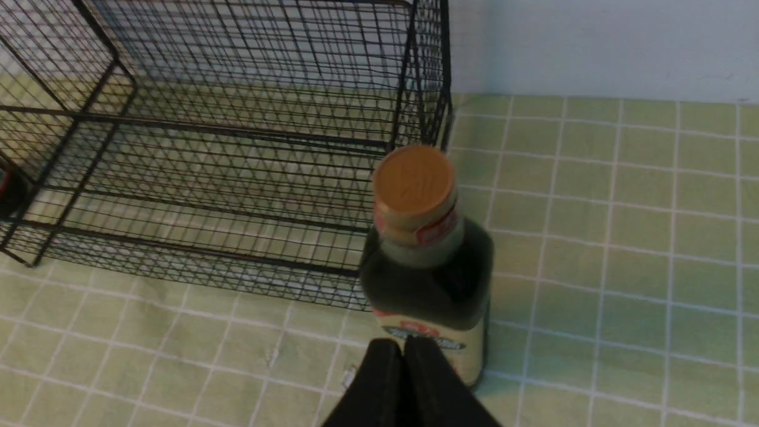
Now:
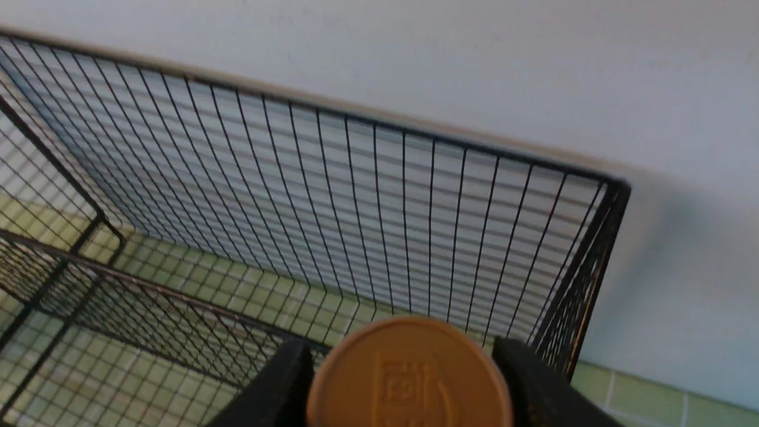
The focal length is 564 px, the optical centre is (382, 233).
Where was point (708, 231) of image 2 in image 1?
out of view
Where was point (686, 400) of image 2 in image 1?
[566, 100]
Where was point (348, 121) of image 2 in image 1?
out of view
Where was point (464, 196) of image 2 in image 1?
out of view
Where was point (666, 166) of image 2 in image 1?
out of view
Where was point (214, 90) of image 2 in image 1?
out of view
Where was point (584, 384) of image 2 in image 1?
[491, 106]
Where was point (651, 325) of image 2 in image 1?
[516, 26]
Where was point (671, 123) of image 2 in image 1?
out of view
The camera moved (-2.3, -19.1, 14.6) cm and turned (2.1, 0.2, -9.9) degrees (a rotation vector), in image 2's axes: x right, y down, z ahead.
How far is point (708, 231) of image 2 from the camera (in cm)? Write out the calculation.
Same point in image 1: out of view, so can't triangulate
Depth by eye ~ 25.3 cm
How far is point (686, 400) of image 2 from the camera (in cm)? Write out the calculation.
Same point in image 1: (566, 100)
Lens distortion: small
Corrected for the turn = (566, 100) rotated by (-2.1, -0.2, 9.9) degrees = (581, 155)
Disparity in y = 155 - 400 = -245 px
Pixels from centre = 155 - 233 = -78 px
Depth = (focal length * move down - pixels from centre * move ahead) / disparity = (564 * (-19.1) - (-78) * 14.6) / (-245) = (-10772.4 - (-1138.8)) / (-245) = -9633.6 / (-245) = 39.3 cm
